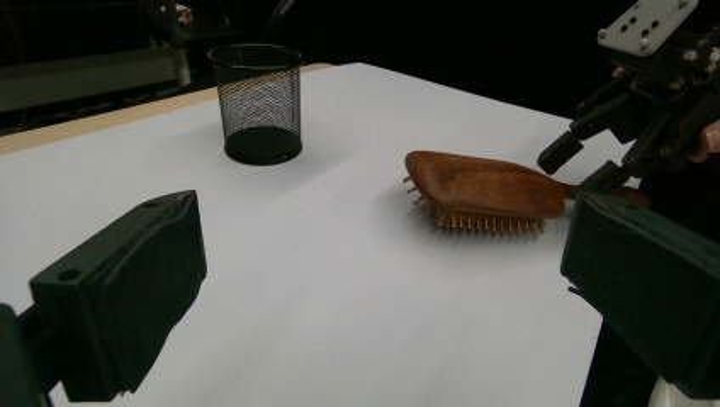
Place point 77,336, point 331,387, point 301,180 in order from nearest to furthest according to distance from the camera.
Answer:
point 77,336 → point 331,387 → point 301,180

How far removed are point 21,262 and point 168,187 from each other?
115mm

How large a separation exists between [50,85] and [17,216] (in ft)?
5.059

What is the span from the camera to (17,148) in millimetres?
394

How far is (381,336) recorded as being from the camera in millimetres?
222

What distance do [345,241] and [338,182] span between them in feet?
0.287

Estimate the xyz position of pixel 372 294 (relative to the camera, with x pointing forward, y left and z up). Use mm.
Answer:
(248, -8, -61)

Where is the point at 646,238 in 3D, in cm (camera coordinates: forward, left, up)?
(7.0, -5.4, -0.7)

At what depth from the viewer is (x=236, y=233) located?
0.943 ft

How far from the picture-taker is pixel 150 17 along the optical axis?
1.698m

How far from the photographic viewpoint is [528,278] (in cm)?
27.2

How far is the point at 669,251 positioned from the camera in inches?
2.58

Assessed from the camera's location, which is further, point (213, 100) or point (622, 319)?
point (213, 100)

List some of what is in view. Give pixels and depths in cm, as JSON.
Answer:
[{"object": "bristles", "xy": [488, 223], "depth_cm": 29.8}]

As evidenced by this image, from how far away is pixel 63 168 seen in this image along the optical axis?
0.342 m

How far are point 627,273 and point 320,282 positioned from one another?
7.91 inches

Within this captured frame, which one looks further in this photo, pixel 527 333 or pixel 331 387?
pixel 527 333

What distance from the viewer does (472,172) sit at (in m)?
0.297
